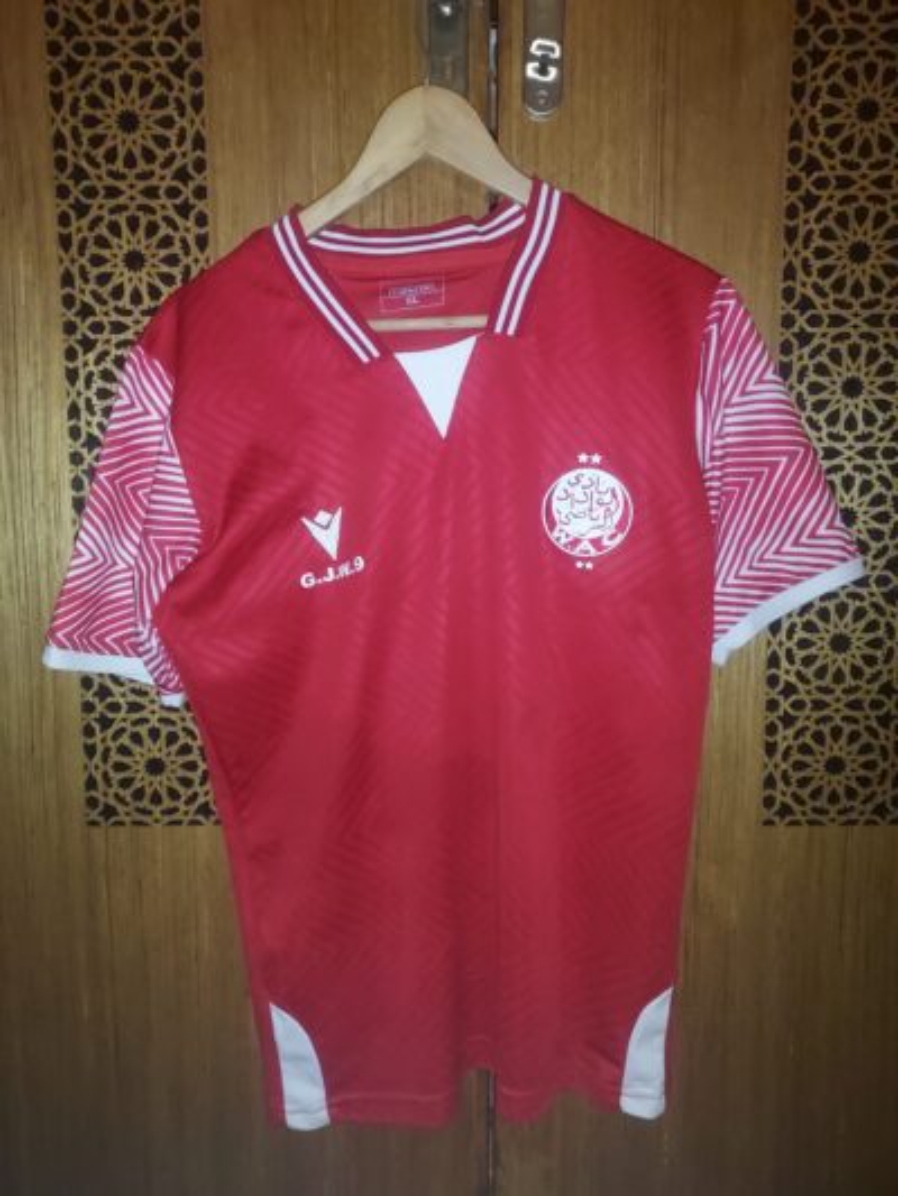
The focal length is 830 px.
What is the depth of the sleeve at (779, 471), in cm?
65.8
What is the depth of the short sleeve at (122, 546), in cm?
70.1
